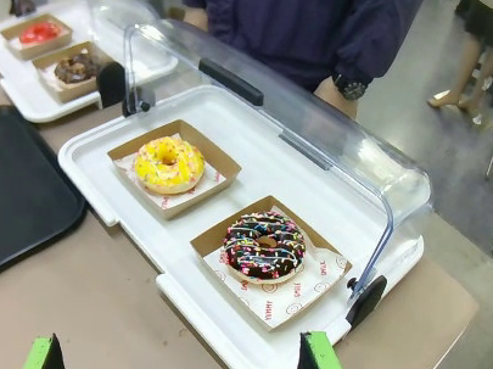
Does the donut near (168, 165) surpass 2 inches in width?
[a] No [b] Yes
b
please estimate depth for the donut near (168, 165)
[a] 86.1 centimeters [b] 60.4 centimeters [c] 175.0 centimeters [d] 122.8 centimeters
b
